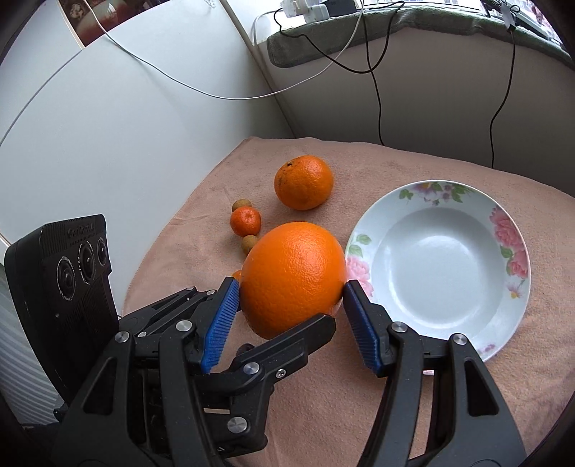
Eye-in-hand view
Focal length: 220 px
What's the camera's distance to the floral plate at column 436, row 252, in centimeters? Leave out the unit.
17.7

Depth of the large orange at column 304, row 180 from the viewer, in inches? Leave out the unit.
9.7

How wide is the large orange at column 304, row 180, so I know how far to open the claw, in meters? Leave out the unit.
0.071

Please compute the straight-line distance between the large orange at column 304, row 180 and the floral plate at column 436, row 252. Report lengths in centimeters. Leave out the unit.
16.0

